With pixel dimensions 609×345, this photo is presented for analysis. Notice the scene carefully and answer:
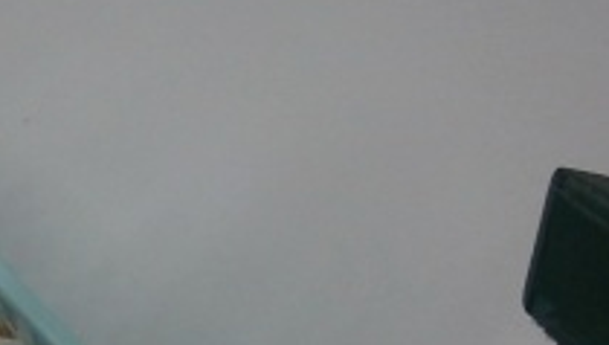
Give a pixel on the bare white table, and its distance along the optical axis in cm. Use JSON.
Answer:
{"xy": [332, 114], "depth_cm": 31.2}

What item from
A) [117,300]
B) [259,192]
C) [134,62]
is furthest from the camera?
[134,62]

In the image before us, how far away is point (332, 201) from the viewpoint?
11.04 inches

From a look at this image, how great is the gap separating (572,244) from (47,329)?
11.5 centimetres

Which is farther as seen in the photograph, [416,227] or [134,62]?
[134,62]

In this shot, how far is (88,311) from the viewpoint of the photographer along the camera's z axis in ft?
0.78

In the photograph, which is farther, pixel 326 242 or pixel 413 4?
pixel 413 4

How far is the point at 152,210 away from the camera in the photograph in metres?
0.27

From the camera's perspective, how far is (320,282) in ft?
0.84

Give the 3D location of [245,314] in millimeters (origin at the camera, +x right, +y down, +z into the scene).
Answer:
(-23, 56, 243)

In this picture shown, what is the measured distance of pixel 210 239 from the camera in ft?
0.87

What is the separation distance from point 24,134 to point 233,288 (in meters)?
0.14

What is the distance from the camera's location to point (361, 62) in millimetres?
336

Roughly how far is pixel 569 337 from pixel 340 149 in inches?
8.46

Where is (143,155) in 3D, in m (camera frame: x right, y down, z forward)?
(-0.076, -0.008, 0.291)

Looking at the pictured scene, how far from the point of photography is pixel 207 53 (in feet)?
1.10

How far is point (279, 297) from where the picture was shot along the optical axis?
24.9cm

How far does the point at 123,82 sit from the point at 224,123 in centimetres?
6.2
